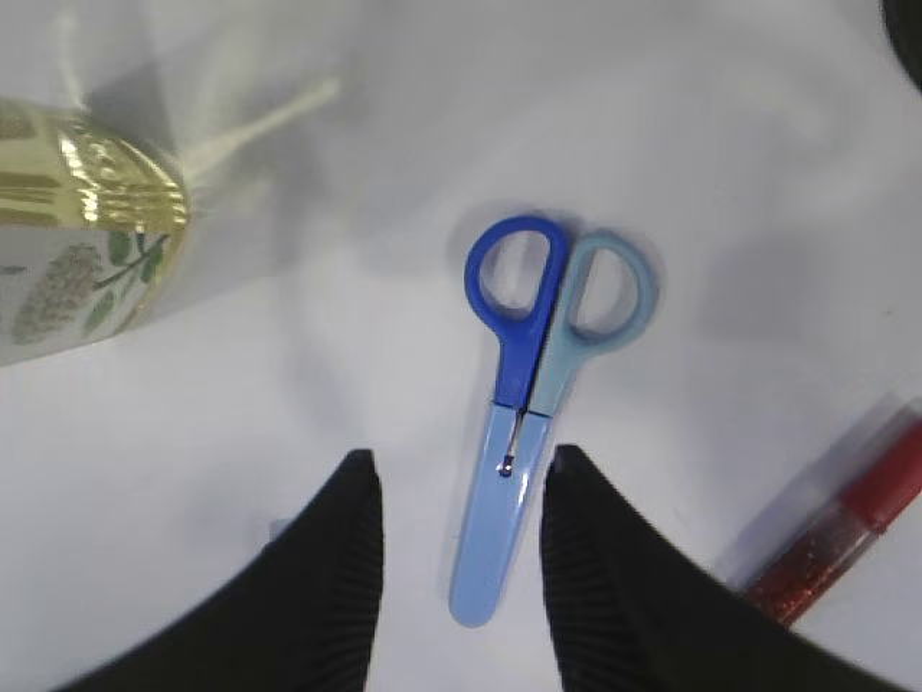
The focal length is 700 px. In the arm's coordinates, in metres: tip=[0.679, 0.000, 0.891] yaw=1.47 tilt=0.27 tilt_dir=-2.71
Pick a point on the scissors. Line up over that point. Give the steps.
Scissors: at (542, 349)
Going straight down, the gripper lands at: (493, 350)
Offset right in the image ≈ 0.014 m
Offset up in the image ≈ -0.001 m
Image right, in the arm's axes = (cos(yaw), sin(yaw)) = (cos(1.47), sin(1.47)) = (0.101, 0.995)
Image up, in the arm's axes = (-sin(yaw), cos(yaw)) = (-0.995, 0.101)
Move = offset right * image right + offset up * image up = 0.014 * (0.101, 0.995) + (-0.001) * (-0.995, 0.101) = (0.002, 0.014) m
New position = tip + move = (0.679, 0.000) + (0.002, 0.014) = (0.681, 0.014) m
Distance to move = sqrt(0.002^2 + 0.014^2) = 0.014 m
Lined up before moving (within 0.02 m)? 0.014 < 0.02, so yes
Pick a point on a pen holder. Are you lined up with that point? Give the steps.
Pen holder: at (94, 205)
Going straight down, the gripper lands at: (493, 350)
Offset right in the image ≈ -0.095 m
Offset up in the image ≈ 0.042 m
Image right, in the arm's axes = (cos(yaw), sin(yaw)) = (cos(1.47), sin(1.47)) = (0.101, 0.995)
Image up, in the arm's axes = (-sin(yaw), cos(yaw)) = (-0.995, 0.101)
Move = offset right * image right + offset up * image up = -0.095 * (0.101, 0.995) + 0.042 * (-0.995, 0.101) = (-0.051, -0.090) m
New position = tip + move = (0.679, 0.000) + (-0.051, -0.090) = (0.628, -0.090) m
Distance to move = sqrt((-0.051)^2 + (-0.090)^2) = 0.103 m
Lined up (within 0.02 m)? 0.103 >= 0.02, so no
